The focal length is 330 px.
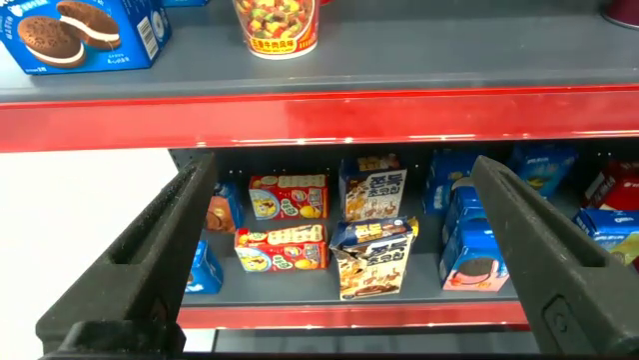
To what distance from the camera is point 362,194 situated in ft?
1.803

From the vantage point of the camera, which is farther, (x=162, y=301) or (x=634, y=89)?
(x=634, y=89)

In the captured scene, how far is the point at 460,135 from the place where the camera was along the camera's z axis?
26.6 centimetres

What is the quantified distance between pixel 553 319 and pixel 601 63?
291 mm

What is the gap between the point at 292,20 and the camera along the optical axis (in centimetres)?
27.0

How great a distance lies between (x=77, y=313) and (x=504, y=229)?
116mm

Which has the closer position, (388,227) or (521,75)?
(521,75)

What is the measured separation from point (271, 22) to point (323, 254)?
1.285 feet

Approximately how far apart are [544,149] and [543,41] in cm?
29.4

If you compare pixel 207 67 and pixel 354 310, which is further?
pixel 354 310

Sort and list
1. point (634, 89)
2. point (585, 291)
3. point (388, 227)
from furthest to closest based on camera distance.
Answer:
point (388, 227)
point (634, 89)
point (585, 291)

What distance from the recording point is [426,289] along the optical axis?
54.1cm

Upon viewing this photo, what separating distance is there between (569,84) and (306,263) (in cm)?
45.3

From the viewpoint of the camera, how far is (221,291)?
567 mm

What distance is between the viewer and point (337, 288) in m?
0.563

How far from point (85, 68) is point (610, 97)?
16.83 inches

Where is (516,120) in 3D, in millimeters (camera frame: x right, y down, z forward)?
(159, -52, 260)

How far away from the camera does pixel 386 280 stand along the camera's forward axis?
1.671 ft

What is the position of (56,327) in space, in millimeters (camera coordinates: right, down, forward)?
(-51, 28, 63)

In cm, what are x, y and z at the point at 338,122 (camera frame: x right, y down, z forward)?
(1.6, -5.0, 25.9)

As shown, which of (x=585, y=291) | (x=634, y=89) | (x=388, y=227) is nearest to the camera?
(x=585, y=291)

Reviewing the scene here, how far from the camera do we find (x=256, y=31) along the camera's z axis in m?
0.276

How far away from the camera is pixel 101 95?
0.256 metres
